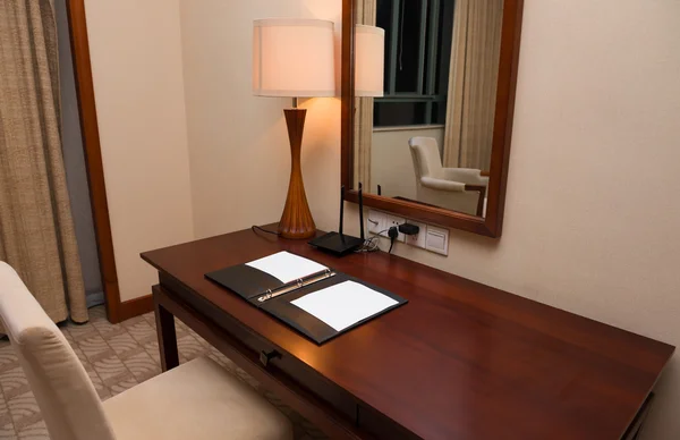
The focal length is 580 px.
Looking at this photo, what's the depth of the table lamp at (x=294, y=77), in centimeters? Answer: About 153.1 cm.
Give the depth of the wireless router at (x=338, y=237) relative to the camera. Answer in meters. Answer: The camera is 1.684 m from the wireless router at (x=338, y=237).
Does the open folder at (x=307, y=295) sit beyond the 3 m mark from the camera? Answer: No
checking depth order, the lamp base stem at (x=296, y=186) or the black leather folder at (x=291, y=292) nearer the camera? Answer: the black leather folder
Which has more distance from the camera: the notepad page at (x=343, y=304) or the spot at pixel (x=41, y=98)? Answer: The farther one is the spot at pixel (x=41, y=98).
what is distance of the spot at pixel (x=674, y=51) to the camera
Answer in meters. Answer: 1.083 m from the camera.
